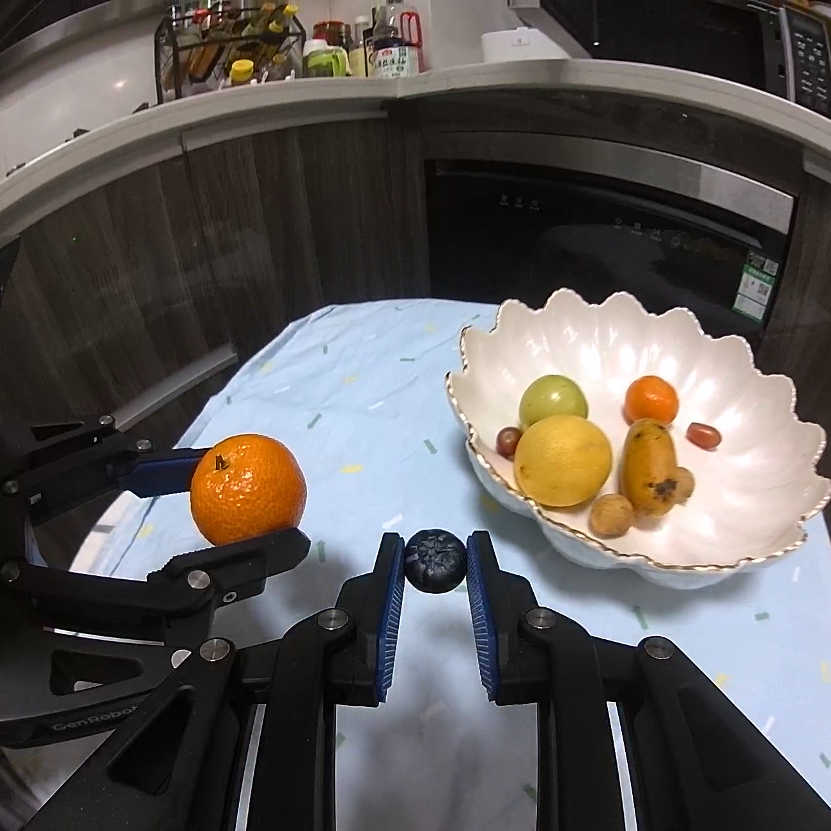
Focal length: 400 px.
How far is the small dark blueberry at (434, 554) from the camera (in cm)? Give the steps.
Physical size ≈ 2.0 cm
Endpoints: (434, 528), (434, 594)
Size in the image = 594 - 528 = 66 px
Distance from the camera = focal length · physical size / size in the image = 400 · 2.0 / 66 = 12.1 cm
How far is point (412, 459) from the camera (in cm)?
28.2
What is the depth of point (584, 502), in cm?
23.5
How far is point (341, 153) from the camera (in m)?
0.50
